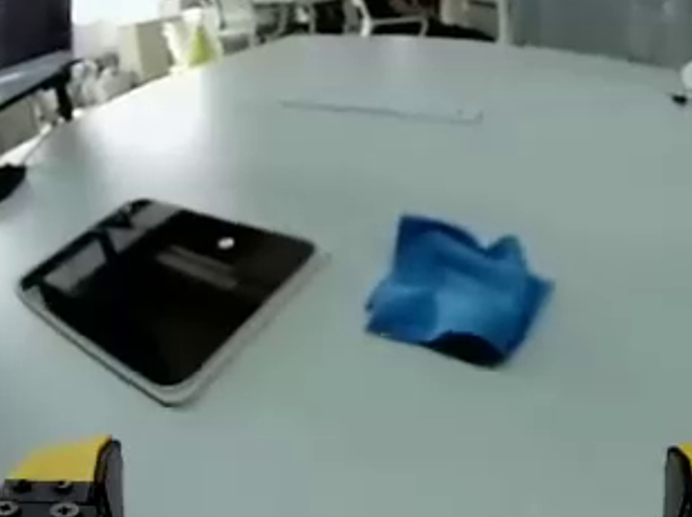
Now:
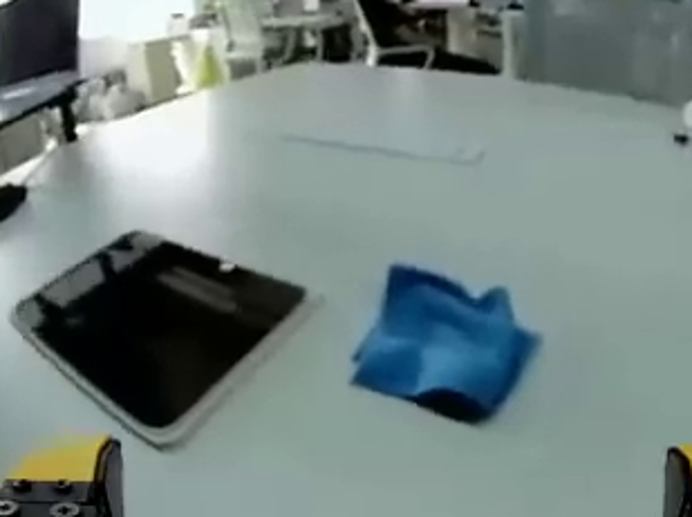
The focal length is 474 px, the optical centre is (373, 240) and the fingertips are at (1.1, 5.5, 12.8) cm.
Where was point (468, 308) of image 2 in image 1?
[480, 255]
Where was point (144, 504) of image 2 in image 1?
[155, 466]
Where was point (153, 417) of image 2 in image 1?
[163, 376]
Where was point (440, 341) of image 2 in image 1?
[453, 286]
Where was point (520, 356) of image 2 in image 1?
[534, 302]
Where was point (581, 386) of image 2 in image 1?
[594, 330]
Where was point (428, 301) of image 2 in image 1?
[440, 248]
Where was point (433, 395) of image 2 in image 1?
[449, 338]
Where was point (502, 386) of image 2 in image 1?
[517, 330]
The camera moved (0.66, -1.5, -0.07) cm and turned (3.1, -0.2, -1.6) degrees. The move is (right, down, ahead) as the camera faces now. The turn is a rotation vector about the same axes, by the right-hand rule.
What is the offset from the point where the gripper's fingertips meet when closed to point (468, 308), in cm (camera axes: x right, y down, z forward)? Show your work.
In image 1: (480, 255)
Lens distortion: too large to triangulate
Depth by eye ≈ 29.8 cm
Right of the camera ≈ 6.1 cm
Down from the camera ≈ 4.4 cm
From the fingertips = (right, down, depth) − fingertips = (6.1, 4.4, 29.8) − (1.1, 5.5, 12.8) = (5.0, -1.1, 17.0) cm
Between the fingers? no
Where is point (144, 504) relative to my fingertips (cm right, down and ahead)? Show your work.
In image 1: (155, 466)
Lens distortion: too large to triangulate
Depth by eye ≈ 19.4 cm
Right of the camera ≈ -11.7 cm
Down from the camera ≈ 13.5 cm
From the fingertips = (right, down, depth) − fingertips = (-11.7, 13.5, 19.4) − (1.1, 5.5, 12.8) = (-12.8, 8.0, 6.6) cm
Between the fingers? no
